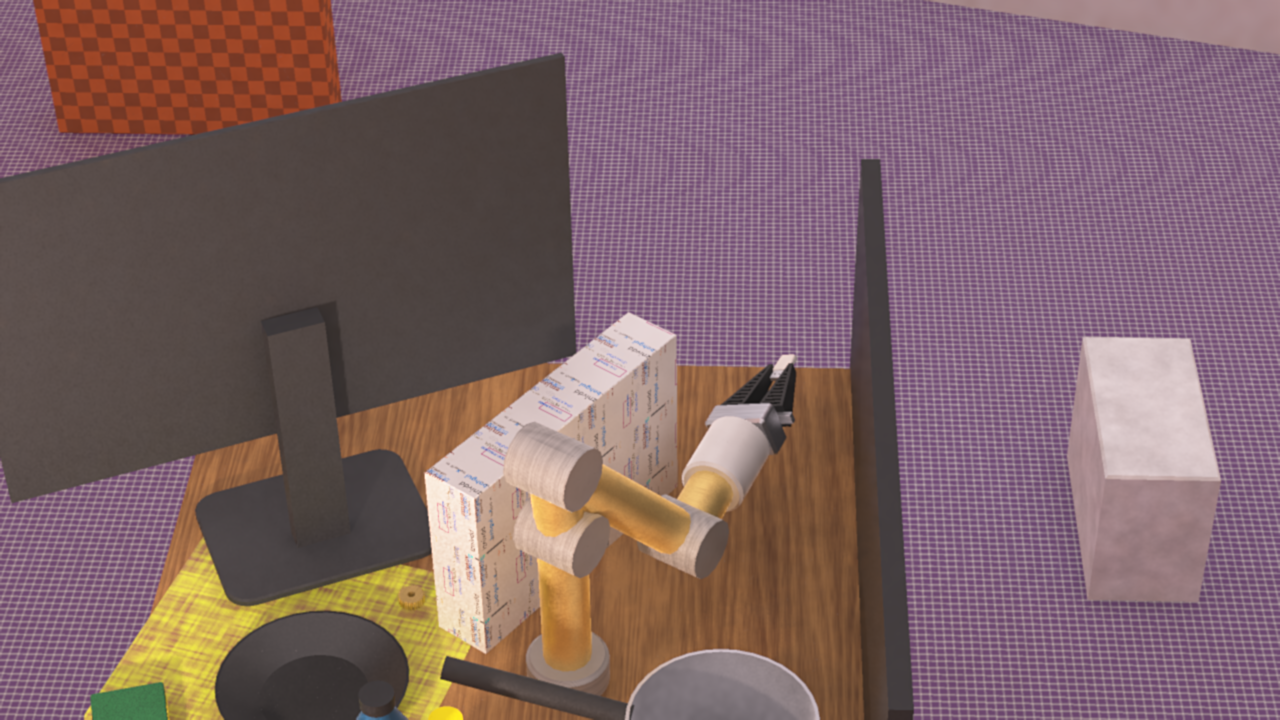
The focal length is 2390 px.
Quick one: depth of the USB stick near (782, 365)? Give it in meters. 2.42 metres
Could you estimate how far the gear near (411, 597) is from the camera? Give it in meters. 2.33 metres
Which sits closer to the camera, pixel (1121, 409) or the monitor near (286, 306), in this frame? The monitor near (286, 306)
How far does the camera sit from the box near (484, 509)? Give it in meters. 2.18 metres
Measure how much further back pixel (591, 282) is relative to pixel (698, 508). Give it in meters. 1.88 metres
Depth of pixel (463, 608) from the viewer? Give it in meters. 2.26 metres
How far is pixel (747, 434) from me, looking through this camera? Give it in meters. 2.30 metres
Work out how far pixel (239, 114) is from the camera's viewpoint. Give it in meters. 4.45 metres
